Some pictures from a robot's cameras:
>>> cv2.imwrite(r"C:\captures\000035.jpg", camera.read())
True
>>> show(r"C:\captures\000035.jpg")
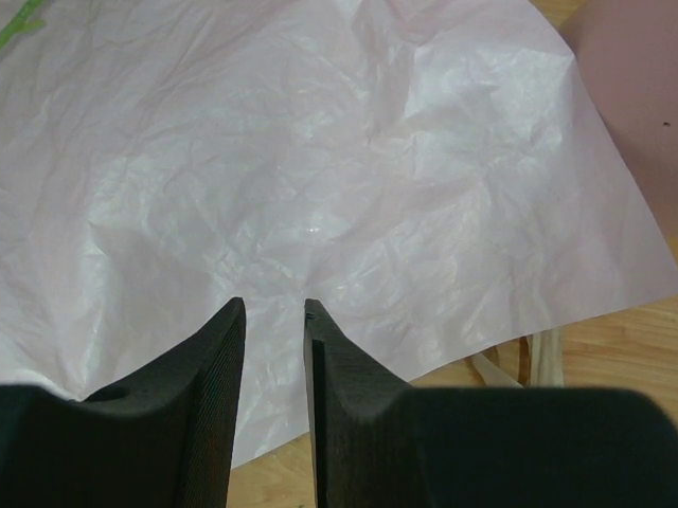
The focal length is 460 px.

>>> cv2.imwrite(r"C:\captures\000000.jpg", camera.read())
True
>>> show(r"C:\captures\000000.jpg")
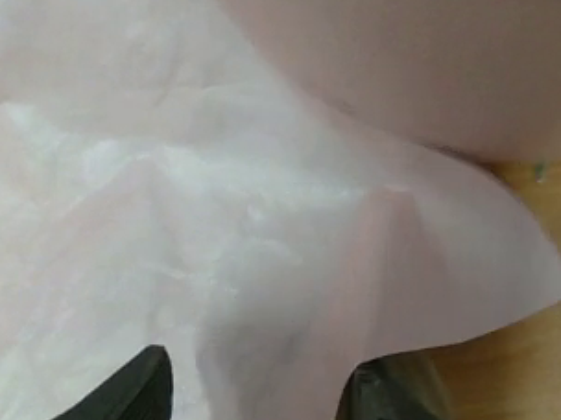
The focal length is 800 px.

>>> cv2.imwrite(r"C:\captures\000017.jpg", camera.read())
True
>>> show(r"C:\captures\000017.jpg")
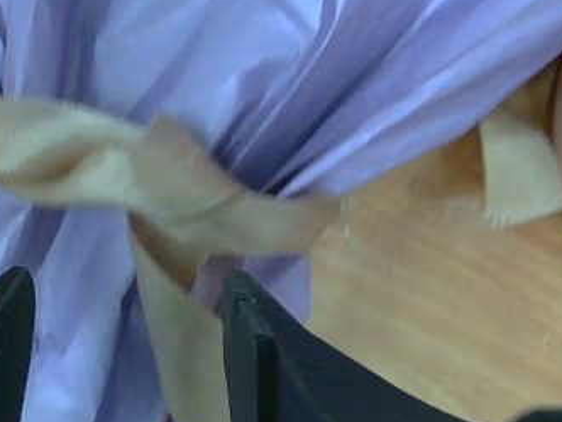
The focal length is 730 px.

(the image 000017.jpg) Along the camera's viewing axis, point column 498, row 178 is 21.9 cm out.
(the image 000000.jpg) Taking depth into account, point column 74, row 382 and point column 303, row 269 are 6.0 cm apart.
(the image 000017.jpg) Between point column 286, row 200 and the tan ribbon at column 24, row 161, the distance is 5.9 cm.
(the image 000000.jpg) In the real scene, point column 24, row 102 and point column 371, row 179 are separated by 8.6 cm, point to point.
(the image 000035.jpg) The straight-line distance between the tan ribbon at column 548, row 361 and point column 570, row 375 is 2.3 cm.
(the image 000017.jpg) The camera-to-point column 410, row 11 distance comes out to 17.1 cm.
